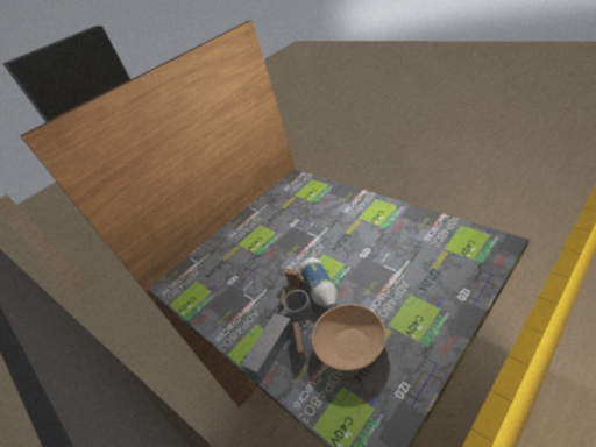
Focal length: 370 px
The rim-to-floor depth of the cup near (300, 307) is 53 millimetres.
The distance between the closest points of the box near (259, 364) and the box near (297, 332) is 13 millimetres.
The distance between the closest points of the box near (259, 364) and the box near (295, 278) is 126 millimetres.
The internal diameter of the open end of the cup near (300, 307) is 65 millimetres.
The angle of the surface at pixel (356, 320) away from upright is 52 deg.
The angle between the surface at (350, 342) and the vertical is 90 deg.
